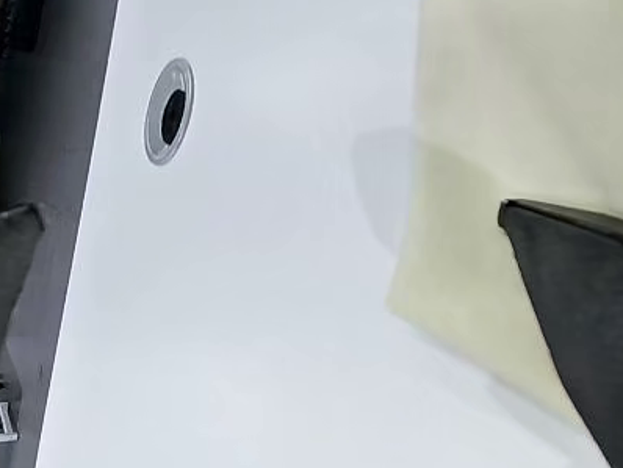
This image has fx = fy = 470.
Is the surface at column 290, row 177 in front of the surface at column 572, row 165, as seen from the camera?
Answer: No
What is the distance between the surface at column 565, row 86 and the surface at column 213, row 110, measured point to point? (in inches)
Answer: 6.7 inches
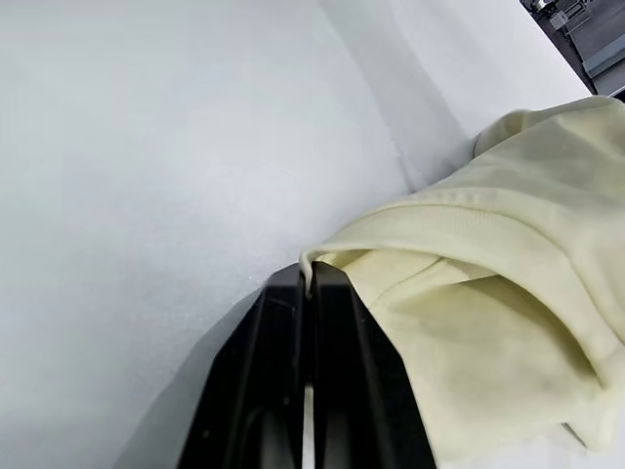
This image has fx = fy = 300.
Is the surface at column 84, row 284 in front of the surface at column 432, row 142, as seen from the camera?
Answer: Yes
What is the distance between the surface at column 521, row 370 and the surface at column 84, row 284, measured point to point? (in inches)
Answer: 6.0 inches
